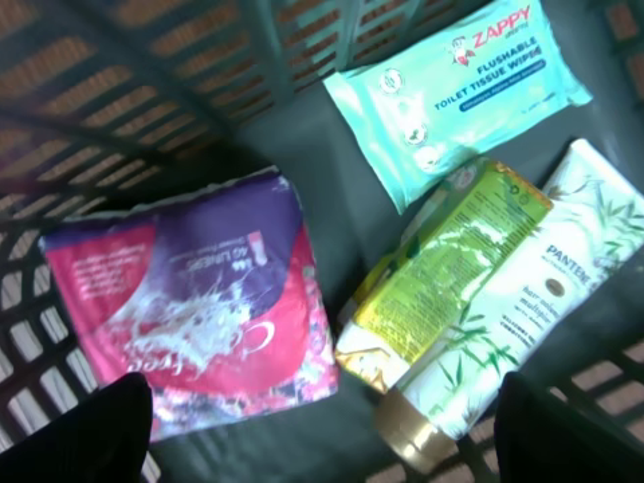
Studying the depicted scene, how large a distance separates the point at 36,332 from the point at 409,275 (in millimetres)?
203

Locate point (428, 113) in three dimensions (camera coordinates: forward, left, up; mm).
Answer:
(246, -60, 72)

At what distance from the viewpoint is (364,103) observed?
0.804 feet

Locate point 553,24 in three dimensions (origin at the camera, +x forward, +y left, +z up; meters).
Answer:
(0.248, -0.132, 0.124)

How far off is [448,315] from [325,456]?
143 mm

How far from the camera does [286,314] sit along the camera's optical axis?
8.82 inches

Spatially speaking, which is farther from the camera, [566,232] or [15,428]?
[566,232]

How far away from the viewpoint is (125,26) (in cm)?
10.1

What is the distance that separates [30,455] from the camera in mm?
61

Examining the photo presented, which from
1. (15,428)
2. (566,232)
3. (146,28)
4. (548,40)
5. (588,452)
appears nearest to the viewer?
(588,452)

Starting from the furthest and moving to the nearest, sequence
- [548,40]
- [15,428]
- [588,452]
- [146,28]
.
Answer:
1. [548,40]
2. [15,428]
3. [146,28]
4. [588,452]

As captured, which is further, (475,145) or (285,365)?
(475,145)

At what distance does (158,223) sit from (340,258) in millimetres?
114

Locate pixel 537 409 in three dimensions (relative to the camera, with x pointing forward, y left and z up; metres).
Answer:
(0.076, -0.038, -0.029)

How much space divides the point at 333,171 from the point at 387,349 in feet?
0.364

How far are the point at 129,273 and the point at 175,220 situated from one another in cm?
3.5

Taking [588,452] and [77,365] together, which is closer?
[588,452]

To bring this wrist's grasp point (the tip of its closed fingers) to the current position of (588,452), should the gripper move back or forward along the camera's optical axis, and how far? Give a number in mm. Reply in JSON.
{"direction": "back", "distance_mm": 32}

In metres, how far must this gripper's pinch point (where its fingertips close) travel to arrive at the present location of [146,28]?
0.097

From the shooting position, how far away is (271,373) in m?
0.228

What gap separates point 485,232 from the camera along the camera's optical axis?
0.741 feet

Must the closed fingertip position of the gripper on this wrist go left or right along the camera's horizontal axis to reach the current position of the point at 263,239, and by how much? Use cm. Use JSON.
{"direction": "left", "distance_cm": 2.7}

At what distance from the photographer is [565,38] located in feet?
0.819

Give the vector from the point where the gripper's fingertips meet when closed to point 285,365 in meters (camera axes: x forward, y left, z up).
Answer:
(0.133, 0.017, -0.031)

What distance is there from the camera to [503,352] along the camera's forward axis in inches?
9.66

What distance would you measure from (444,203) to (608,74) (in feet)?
0.410

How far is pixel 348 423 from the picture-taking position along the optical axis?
0.969 ft
